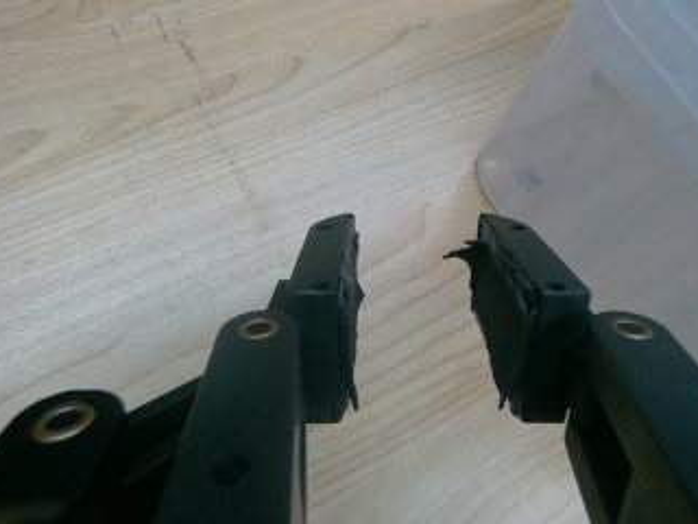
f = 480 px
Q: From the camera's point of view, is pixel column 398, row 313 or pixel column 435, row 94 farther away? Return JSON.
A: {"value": "pixel column 435, row 94"}
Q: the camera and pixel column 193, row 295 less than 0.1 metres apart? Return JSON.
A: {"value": false}
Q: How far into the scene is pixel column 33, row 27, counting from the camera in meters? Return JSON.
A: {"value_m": 0.221}
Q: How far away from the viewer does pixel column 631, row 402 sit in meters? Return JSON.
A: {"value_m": 0.058}
